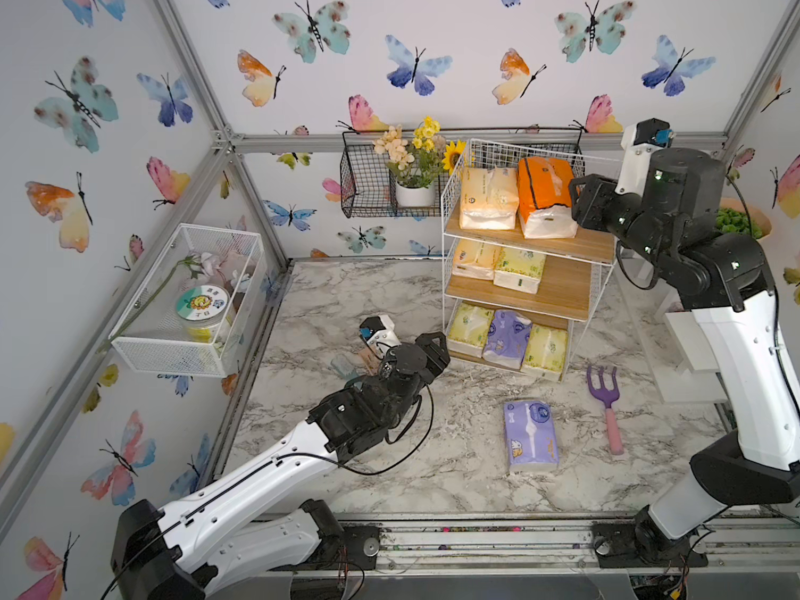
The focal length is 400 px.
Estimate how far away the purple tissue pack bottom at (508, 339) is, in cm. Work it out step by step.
True size ≈ 10.6 cm
Opposite edges: (488, 333), (529, 345)
Size in pixels = √((529 - 488)² + (345 - 333)²) = 43 px
Distance from the camera = focal length · true size / size in pixels = 400 · 10.6 / 43 = 98.6 cm
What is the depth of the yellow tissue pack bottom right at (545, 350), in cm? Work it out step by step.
True size ≈ 10.1 cm
Opposite edges: (524, 345), (566, 355)
Size in pixels = √((566 - 524)² + (355 - 345)²) = 43 px
Distance from the camera = focal length · true size / size in pixels = 400 · 10.1 / 43 = 94.0 cm
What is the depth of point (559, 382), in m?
0.965
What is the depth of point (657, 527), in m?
0.645
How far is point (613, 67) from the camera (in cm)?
84.3
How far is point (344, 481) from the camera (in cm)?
83.3
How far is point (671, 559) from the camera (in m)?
0.685
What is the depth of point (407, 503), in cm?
80.7
